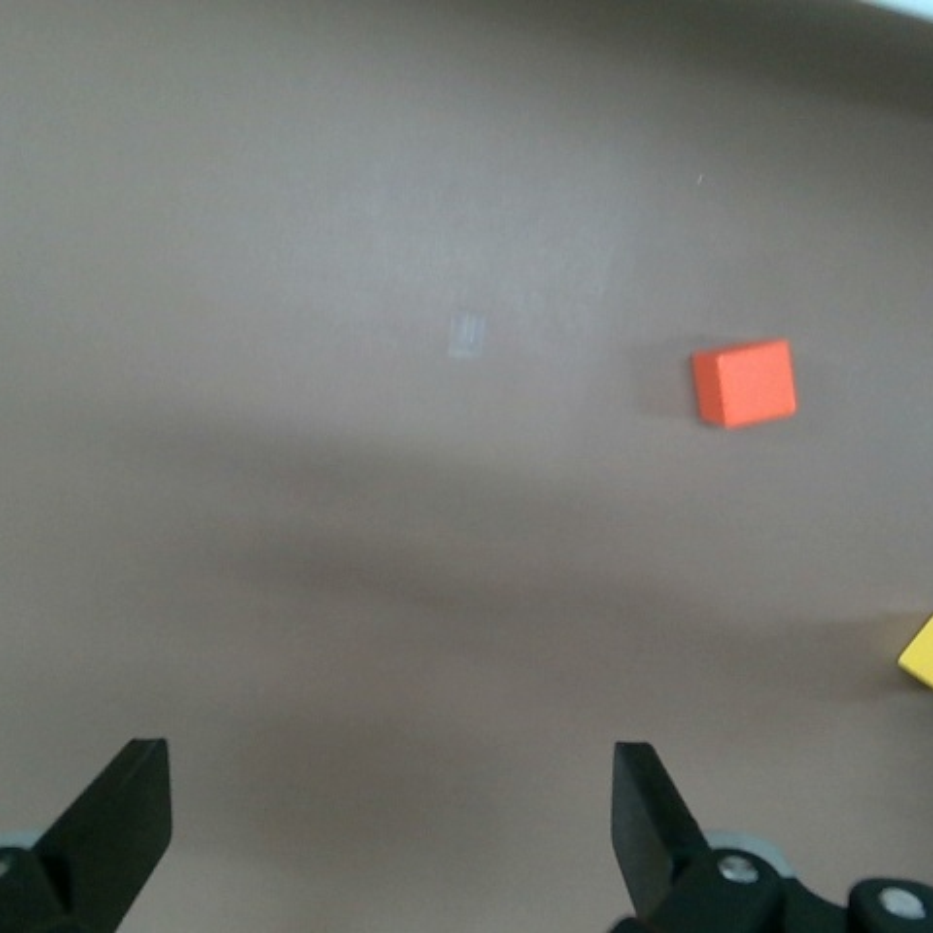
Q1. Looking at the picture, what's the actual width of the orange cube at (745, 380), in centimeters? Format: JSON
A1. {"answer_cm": 6.4}

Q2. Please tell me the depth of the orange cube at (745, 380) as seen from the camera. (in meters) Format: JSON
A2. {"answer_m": 0.503}

